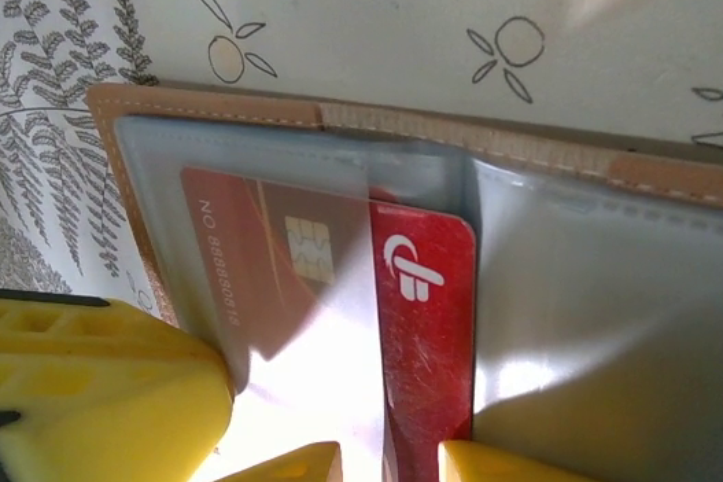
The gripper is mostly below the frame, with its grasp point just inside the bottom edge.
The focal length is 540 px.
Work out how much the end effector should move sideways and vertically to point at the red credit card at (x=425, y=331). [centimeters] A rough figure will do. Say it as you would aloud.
Right zero centimetres / up three centimetres
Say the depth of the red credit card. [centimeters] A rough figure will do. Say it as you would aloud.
Eight centimetres
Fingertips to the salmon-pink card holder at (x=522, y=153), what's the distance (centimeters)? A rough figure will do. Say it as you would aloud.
Six centimetres
